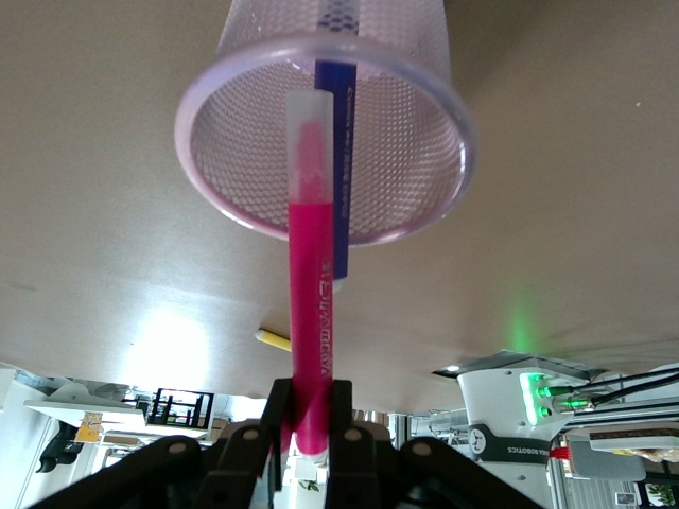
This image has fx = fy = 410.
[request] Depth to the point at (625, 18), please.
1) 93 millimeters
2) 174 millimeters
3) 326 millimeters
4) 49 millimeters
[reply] 2
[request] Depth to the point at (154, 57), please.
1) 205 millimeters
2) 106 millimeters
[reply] 1
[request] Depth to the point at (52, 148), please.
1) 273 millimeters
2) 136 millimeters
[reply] 1
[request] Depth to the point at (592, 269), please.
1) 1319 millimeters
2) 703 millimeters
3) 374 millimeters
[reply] 3
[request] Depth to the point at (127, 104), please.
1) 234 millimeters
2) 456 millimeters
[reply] 1
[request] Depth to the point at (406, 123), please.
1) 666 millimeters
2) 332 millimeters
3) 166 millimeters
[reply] 3
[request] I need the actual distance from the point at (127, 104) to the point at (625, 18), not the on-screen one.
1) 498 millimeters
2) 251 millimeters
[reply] 2
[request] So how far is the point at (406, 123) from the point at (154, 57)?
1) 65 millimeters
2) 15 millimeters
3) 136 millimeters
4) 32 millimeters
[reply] 3
